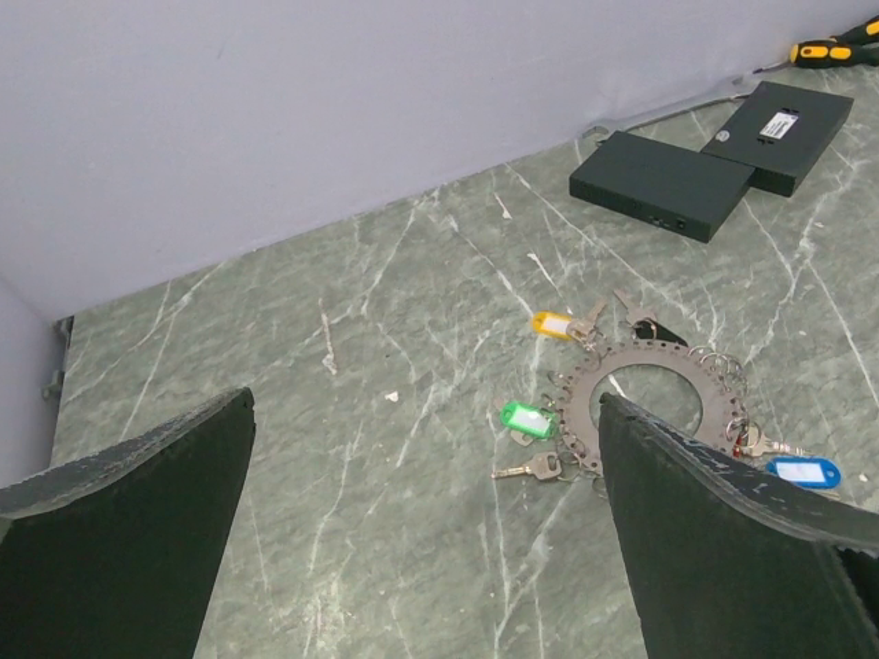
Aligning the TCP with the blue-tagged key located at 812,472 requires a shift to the right.
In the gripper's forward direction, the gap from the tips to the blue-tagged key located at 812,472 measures 10.8 cm.
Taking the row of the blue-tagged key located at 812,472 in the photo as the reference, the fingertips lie above it.
